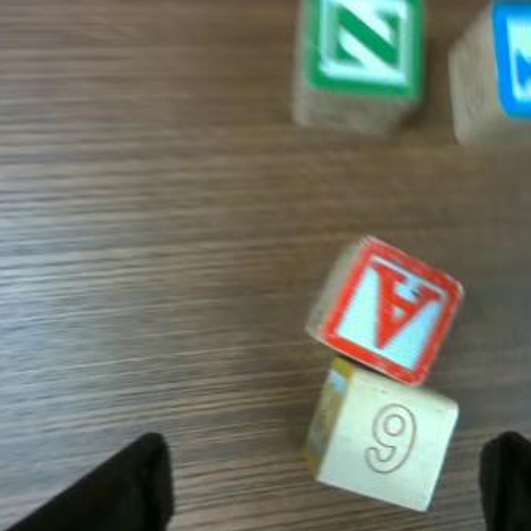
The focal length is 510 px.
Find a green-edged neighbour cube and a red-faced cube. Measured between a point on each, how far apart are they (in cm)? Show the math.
Green-edged neighbour cube: at (360, 51), depth ~ 13.2 cm
Red-faced cube: at (388, 303), depth ~ 13.0 cm
Gap across the image ~ 6.5 cm
Depth gap = 13.2 - 13.0 = 0.2 cm
Distance = sqrt(gap across the image**2 + depth gap**2) = sqrt(6.5**2 + 0.2**2) = 6.5 cm
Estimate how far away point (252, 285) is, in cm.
15.7
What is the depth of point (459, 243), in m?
0.17
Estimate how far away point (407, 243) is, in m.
0.17
